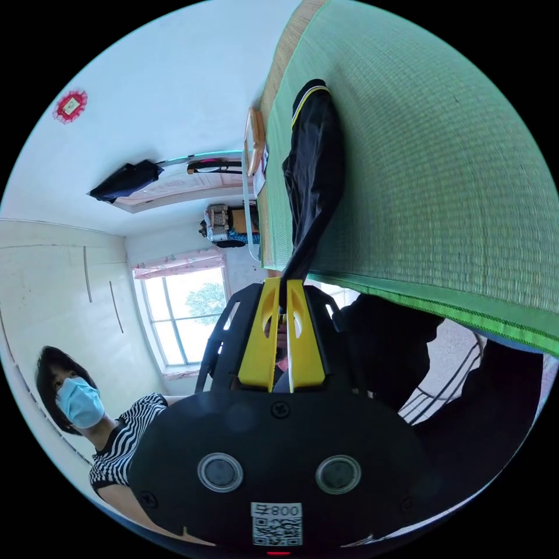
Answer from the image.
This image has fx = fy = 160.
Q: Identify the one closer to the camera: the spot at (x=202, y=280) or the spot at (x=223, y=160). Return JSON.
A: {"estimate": "spot at (x=223, y=160)"}
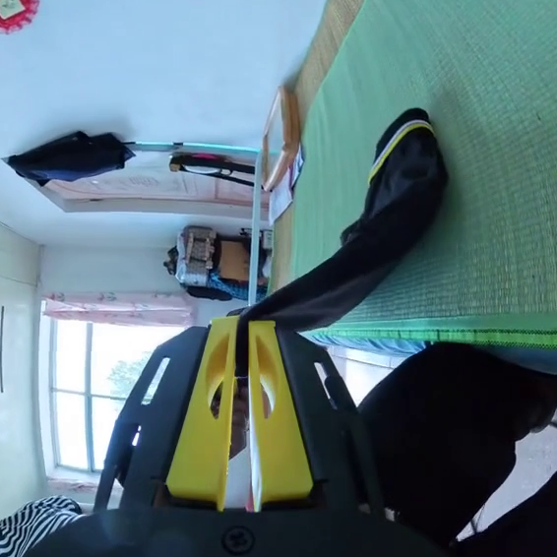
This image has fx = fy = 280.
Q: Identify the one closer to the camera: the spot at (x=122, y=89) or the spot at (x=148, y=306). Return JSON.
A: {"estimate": "spot at (x=122, y=89)"}
